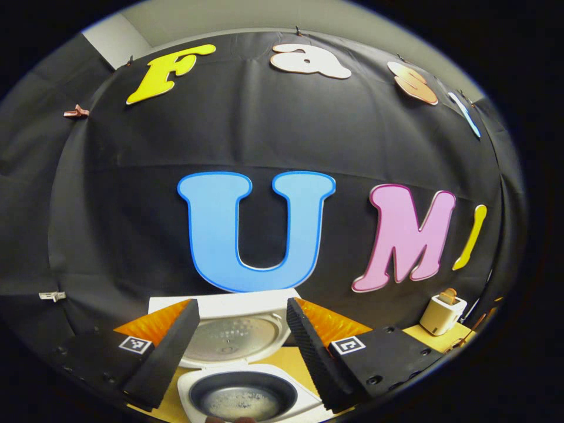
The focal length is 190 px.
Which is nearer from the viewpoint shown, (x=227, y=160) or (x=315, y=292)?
(x=227, y=160)

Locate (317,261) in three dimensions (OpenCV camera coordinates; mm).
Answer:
(83, 125, 407)

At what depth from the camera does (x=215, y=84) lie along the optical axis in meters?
0.368

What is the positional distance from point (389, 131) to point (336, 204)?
268 mm

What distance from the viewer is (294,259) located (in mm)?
400

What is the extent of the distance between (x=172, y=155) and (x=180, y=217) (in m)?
0.170

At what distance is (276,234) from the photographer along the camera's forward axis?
395mm

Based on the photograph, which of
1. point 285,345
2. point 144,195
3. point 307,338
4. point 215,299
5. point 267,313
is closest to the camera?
point 307,338

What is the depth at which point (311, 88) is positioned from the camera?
38.0 cm

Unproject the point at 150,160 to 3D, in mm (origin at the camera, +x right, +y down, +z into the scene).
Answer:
(-314, -149, 360)

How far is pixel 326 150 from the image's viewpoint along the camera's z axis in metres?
0.386

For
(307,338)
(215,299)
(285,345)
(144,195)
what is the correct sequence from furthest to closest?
(285,345), (144,195), (215,299), (307,338)

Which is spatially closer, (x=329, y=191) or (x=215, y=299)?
(x=215, y=299)

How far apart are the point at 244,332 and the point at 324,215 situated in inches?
11.74

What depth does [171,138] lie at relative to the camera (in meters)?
0.363

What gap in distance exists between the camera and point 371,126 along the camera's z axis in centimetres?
38.5

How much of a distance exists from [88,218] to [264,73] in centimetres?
70.7

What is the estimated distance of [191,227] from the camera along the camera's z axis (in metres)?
0.379

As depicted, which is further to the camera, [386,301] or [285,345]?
[285,345]

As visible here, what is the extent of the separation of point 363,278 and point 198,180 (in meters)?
0.473

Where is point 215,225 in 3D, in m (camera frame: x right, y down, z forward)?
(-0.142, 0.034, 0.382)

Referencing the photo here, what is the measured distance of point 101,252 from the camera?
361 millimetres

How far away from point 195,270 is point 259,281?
15.8 centimetres
